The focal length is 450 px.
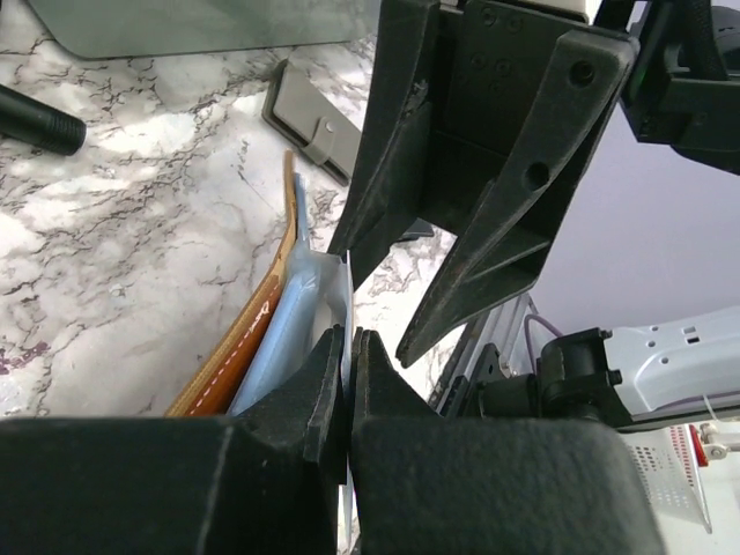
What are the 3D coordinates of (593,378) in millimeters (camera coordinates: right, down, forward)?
(189, 82, 387)

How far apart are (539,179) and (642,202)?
0.564 meters

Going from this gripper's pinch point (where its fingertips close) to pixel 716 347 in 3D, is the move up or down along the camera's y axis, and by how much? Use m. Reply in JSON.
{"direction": "down", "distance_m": 0.031}

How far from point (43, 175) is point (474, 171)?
0.686 feet

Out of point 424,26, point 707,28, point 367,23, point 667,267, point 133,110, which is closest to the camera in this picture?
point 424,26

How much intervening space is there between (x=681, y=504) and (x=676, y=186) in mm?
593

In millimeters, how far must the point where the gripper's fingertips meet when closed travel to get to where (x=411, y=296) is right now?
319

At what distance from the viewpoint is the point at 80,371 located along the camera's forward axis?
20.6cm

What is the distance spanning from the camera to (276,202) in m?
0.352

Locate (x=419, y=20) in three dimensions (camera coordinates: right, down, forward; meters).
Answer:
(0.016, -0.094, 0.161)

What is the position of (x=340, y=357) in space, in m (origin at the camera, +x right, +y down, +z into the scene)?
(-0.009, 0.019, 0.116)

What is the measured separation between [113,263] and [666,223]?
65.9cm

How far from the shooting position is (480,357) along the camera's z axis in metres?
0.538

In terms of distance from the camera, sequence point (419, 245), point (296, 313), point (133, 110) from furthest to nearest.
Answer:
point (419, 245) → point (133, 110) → point (296, 313)

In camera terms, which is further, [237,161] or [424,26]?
[237,161]

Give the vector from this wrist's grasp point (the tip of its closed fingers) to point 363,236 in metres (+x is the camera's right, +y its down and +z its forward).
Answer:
(0.003, -0.038, 0.036)

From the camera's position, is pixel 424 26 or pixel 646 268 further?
pixel 646 268

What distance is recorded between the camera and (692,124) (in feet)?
0.679

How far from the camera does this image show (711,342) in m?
0.353

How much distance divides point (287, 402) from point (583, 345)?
1.297ft

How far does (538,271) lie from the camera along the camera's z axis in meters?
0.200

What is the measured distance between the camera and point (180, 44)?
12.51 inches

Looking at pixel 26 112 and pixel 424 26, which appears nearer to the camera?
pixel 424 26

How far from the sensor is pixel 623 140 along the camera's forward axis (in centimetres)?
59.6

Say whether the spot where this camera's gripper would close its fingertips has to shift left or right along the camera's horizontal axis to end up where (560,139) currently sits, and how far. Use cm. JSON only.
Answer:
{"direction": "right", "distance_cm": 6.6}

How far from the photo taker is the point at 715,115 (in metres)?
0.202

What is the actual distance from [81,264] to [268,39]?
10.95 inches
